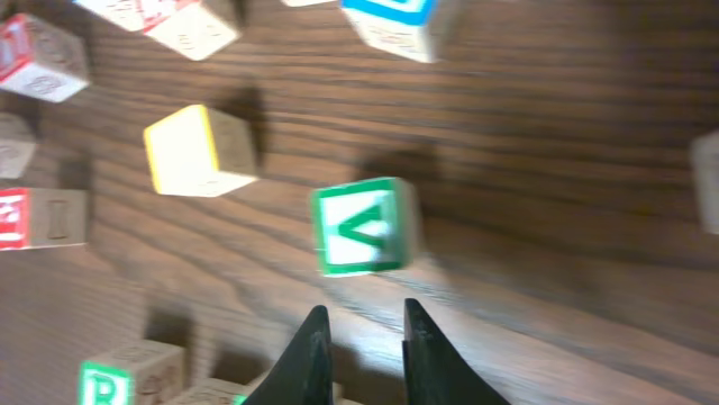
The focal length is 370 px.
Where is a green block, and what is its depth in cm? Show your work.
Position in the image: (365, 221)
Edge pixels: (360, 183), (373, 272)
Size in the image = √((373 - 360)² + (272 - 183)²) = 90 px
Actual size ≈ 2.9 cm
Depth = focal length × actual size / size in the image = 370 × 2.9 / 90 = 11.9 cm
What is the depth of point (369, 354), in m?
0.146
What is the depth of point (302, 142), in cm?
16.1
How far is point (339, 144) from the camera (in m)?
0.155
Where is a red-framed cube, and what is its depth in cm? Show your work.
Position in the image: (43, 213)
Edge pixels: (43, 189), (43, 246)
Size in the image = 246 - 189 = 57 px
Actual size ≈ 2.9 cm
Depth = focal length × actual size / size in the image = 370 × 2.9 / 57 = 18.8 cm
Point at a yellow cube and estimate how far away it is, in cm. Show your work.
Position in the image: (198, 141)
Edge pixels: (150, 161), (251, 141)
Size in the image = √((251 - 150)² + (161 - 141)²) = 103 px
Actual size ≈ 4.2 cm
Depth = focal length × actual size / size in the image = 370 × 4.2 / 103 = 15.1 cm
